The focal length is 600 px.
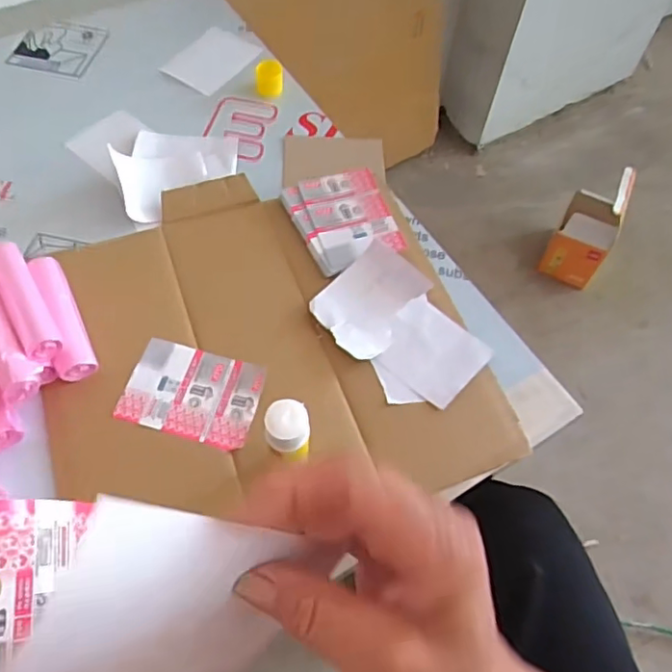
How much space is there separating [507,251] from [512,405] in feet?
2.398

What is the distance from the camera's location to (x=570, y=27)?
1178 mm

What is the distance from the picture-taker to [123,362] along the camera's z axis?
0.503 m

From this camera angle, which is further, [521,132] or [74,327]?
[521,132]

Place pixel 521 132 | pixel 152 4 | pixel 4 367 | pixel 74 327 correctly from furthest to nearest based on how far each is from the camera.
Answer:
pixel 521 132, pixel 152 4, pixel 74 327, pixel 4 367

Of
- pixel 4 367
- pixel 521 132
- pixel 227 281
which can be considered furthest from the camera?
pixel 521 132

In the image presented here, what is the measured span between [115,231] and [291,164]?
0.649 ft

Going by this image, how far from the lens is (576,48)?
1255 millimetres

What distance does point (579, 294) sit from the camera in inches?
44.22

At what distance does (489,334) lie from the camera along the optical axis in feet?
1.849

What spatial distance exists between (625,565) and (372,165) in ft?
2.156

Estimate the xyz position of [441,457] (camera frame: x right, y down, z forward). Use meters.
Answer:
(0.085, 0.098, 0.480)

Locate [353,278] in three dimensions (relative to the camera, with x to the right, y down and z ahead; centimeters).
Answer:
(1.6, -5.3, 55.1)

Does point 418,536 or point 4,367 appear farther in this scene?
point 4,367

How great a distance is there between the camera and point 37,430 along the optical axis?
477mm

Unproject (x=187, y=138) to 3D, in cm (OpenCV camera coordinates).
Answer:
(-16.1, -21.4, 64.7)

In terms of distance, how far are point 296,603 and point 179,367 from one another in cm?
34.0

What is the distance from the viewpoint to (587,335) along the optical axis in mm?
1090

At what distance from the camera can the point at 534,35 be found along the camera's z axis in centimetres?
114.5

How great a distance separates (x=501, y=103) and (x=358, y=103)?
1.056 feet

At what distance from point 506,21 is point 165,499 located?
1066 millimetres

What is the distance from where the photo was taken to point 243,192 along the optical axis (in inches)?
23.87

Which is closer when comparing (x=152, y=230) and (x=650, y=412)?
(x=152, y=230)
